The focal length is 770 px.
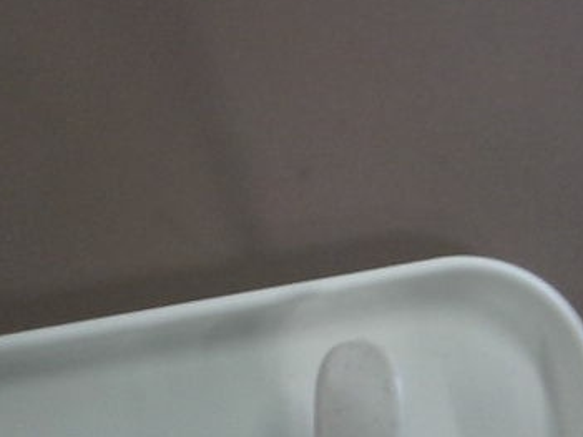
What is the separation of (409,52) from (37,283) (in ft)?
0.349

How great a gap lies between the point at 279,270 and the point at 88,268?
4.6 centimetres

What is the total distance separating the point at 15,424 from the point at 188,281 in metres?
0.051

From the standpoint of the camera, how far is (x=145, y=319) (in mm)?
185

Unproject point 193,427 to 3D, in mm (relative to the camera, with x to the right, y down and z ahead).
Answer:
(-23, 50, 186)

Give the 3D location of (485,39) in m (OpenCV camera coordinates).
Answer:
(0.049, -0.045, 0.193)

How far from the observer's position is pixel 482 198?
19.3cm

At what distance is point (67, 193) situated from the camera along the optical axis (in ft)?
0.608

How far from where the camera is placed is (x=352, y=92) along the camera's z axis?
190mm

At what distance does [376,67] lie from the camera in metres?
0.191

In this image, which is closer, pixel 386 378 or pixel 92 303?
pixel 386 378

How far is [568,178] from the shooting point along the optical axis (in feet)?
0.639

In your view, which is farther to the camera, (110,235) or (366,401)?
(110,235)

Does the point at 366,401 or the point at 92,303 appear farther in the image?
the point at 92,303

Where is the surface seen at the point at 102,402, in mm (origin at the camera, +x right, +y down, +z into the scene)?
(-45, 43, 185)

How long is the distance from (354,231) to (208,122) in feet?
0.147

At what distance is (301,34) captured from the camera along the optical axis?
7.45 inches

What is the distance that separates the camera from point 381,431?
0.156m

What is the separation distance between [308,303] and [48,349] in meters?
0.062

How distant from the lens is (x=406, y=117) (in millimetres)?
191
